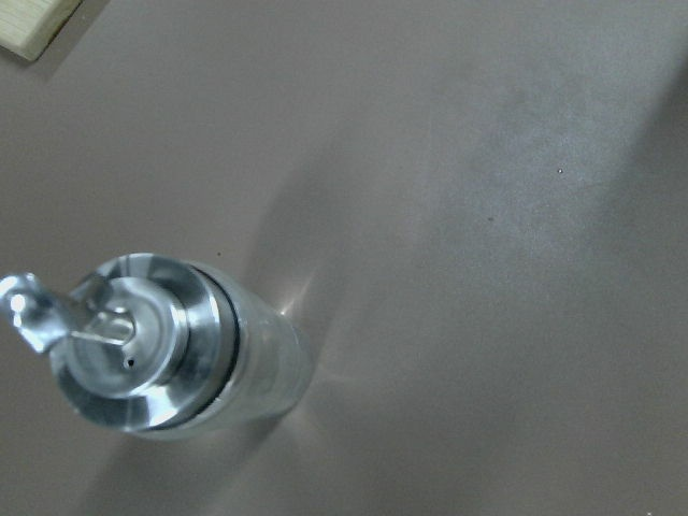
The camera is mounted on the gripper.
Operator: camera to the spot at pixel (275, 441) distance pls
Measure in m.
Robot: That's 0.29 meters.
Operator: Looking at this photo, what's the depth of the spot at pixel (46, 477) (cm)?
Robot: It's 30 centimeters away.
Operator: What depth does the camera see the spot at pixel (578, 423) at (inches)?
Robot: The camera is 11 inches from the spot at pixel (578, 423).
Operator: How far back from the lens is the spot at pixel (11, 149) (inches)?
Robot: I'd estimate 14 inches.
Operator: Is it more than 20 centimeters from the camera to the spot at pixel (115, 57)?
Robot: yes
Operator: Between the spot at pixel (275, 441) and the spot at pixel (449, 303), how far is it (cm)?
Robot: Estimated: 13 centimeters.
